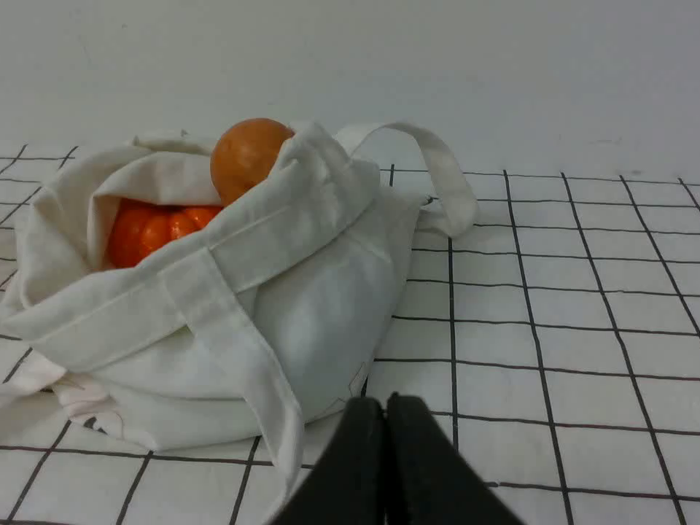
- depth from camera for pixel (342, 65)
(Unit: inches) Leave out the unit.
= 23
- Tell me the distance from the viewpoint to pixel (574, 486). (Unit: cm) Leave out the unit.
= 31
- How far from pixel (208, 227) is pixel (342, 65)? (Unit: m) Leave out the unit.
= 0.30
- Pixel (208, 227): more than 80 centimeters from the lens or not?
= No.
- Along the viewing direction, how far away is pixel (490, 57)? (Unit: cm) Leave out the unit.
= 56
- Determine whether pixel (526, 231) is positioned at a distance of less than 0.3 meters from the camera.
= No.
